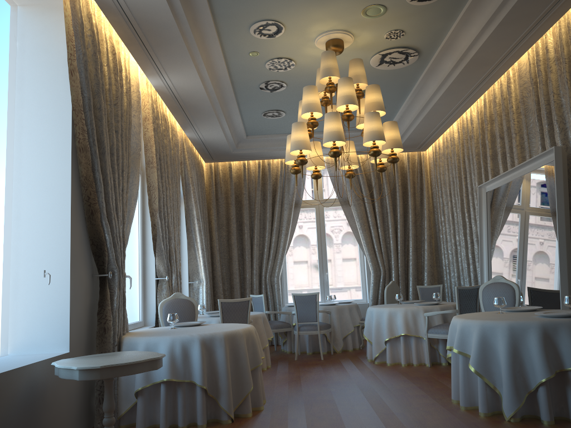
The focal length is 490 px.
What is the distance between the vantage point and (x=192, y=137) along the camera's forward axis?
362 inches

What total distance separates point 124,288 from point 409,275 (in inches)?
278

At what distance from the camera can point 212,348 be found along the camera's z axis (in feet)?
15.5

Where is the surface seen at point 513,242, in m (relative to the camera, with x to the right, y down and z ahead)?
(3.06, 0.38, 6.63)

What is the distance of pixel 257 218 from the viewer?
10849 mm

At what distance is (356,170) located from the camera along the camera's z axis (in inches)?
443

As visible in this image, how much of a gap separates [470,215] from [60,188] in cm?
685

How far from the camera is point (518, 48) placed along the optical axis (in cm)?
624

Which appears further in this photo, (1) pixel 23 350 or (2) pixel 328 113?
(2) pixel 328 113

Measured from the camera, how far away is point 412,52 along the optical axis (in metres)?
6.72

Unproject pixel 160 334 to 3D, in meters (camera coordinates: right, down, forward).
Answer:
(-1.22, 1.18, 4.85)

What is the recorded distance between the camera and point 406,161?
1111 centimetres

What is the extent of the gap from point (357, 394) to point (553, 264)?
8.74 feet

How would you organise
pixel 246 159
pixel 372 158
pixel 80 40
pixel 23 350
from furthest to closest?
pixel 246 159, pixel 372 158, pixel 80 40, pixel 23 350

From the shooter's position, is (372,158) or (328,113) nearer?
(328,113)

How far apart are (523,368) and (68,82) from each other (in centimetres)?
485

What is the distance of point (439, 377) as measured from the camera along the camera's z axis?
624 centimetres

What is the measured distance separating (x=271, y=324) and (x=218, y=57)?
4.83 metres

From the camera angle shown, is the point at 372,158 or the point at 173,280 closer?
the point at 372,158

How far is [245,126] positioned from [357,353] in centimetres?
468

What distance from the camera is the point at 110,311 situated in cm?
478

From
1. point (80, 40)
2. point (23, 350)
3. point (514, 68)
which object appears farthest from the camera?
point (514, 68)

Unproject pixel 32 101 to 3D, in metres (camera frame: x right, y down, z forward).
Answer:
(-2.38, -1.06, 4.65)
